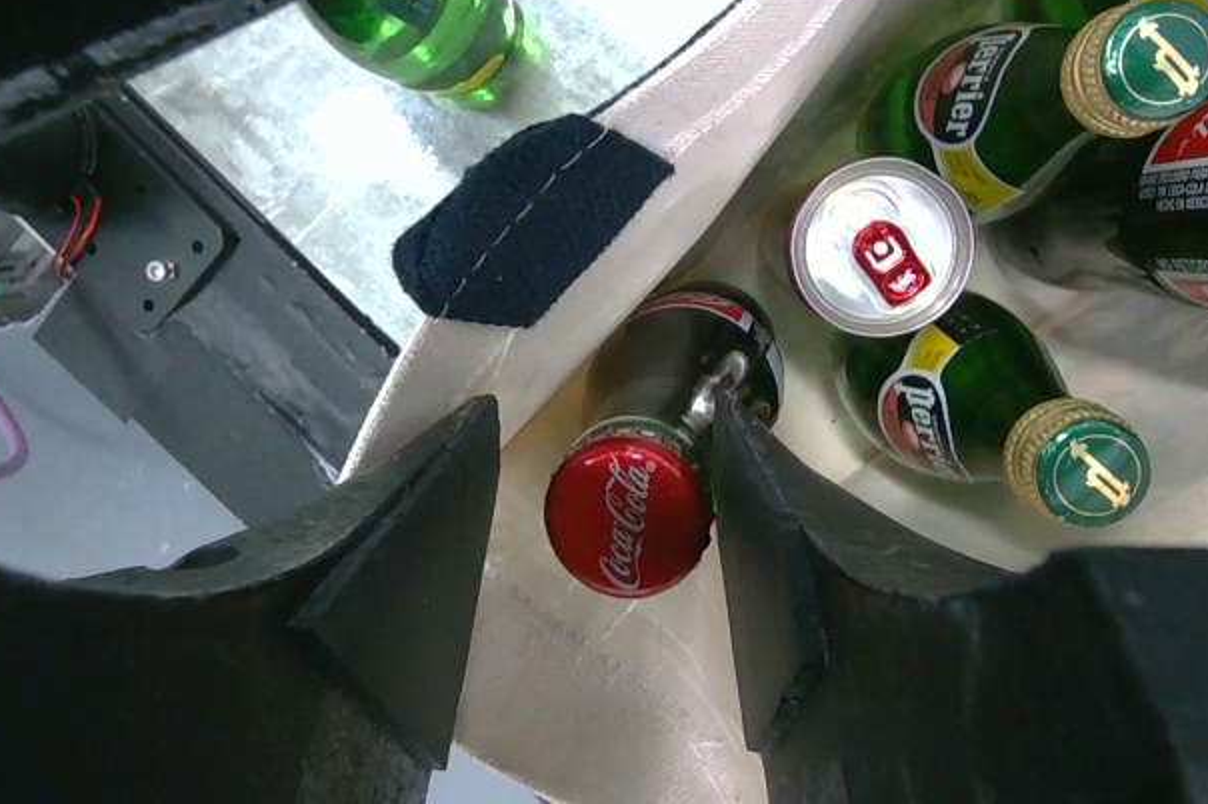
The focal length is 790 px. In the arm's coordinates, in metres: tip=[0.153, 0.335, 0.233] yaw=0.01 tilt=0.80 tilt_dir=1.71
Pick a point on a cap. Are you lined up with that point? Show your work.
Cap: pixel (1079, 465)
Going straight down, the gripper lands at: (600, 416)
Error right in the picture ≈ 0.102 m
Error up in the picture ≈ -0.015 m
Picture right, in the arm's axes = (cos(yaw), sin(yaw)) = (cos(0.01), sin(0.01)) = (1.000, 0.010)
Picture up, in the arm's axes = (-sin(yaw), cos(yaw)) = (-0.010, 1.000)
Move = error right · picture right + error up · picture up = 0.102 · (1.000, 0.010) + (-0.015) · (-0.010, 1.000) = (0.102, -0.014) m
New position = tip + move = (0.153, 0.335) + (0.102, -0.014) = (0.255, 0.321) m
Distance to move = √(0.102² + (-0.014)²) = 0.103 m
Lined up (within 0.02 m)? 0.103 ≥ 0.02, so no
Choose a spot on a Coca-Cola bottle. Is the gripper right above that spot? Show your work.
Coca-Cola bottle: pixel (629, 499)
Going straight down, the gripper lands at: (600, 416)
Error right in the picture ≈ 0.008 m
Error up in the picture ≈ -0.011 m
Picture right, in the arm's axes = (cos(yaw), sin(yaw)) = (cos(0.01), sin(0.01)) = (1.000, 0.010)
Picture up, in the arm's axes = (-sin(yaw), cos(yaw)) = (-0.010, 1.000)
Move = error right · picture right + error up · picture up = 0.008 · (1.000, 0.010) + (-0.011) · (-0.010, 1.000) = (0.008, -0.011) m
New position = tip + move = (0.153, 0.335) + (0.008, -0.011) = (0.161, 0.324) m
Distance to move = √(0.008² + (-0.011)²) = 0.014 m
Lined up (within 0.02 m)? 0.014 < 0.02, so yes
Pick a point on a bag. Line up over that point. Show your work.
Bag: pixel (777, 85)
Going straight down, the gripper lands at: (600, 416)
Error right in the picture ≈ 0.032 m
Error up in the picture ≈ 0.059 m
Picture right, in the arm's axes = (cos(yaw), sin(yaw)) = (cos(0.01), sin(0.01)) = (1.000, 0.010)
Picture up, in the arm's axes = (-sin(yaw), cos(yaw)) = (-0.010, 1.000)
Move = error right · picture right + error up · picture up = 0.032 · (1.000, 0.010) + 0.059 · (-0.010, 1.000) = (0.031, 0.059) m
New position = tip + move = (0.153, 0.335) + (0.031, 0.059) = (0.184, 0.394) m
Distance to move = √(0.031² + 0.059²) = 0.067 m
Already lined up (within 0.02 m)? 0.067 ≥ 0.02, so no
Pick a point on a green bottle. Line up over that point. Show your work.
Green bottle: pixel (963, 399)
Going straight down, the gripper lands at: (600, 416)
Error right in the picture ≈ 0.090 m
Error up in the picture ≈ -0.010 m (measured parallel to the ground, though from here the point appears above the landing spot)
Picture right, in the arm's axes = (cos(yaw), sin(yaw)) = (cos(0.01), sin(0.01)) = (1.000, 0.010)
Picture up, in the arm's axes = (-sin(yaw), cos(yaw)) = (-0.010, 1.000)
Move = error right · picture right + error up · picture up = 0.090 · (1.000, 0.010) + (-0.010) · (-0.010, 1.000) = (0.090, -0.009) m
New position = tip + move = (0.153, 0.335) + (0.090, -0.009) = (0.243, 0.326) m
Distance to move = √(0.090² + (-0.009)²) = 0.090 m
Already lined up (within 0.02 m)? 0.090 ≥ 0.02, so no
